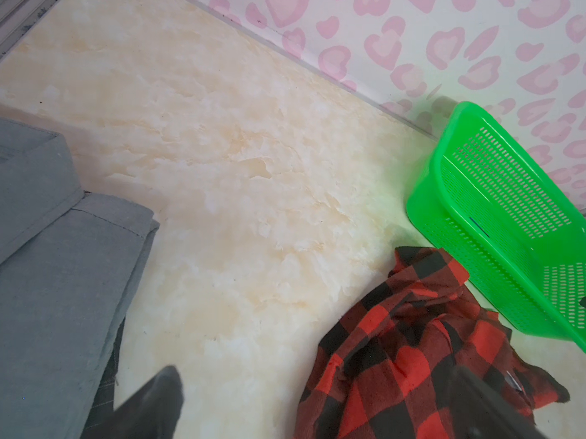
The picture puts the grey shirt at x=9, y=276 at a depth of 8 inches.
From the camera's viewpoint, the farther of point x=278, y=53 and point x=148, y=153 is point x=278, y=53.
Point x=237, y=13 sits 18 inches from the camera.
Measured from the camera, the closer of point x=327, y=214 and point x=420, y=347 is point x=420, y=347.
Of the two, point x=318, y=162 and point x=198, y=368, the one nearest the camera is point x=198, y=368.
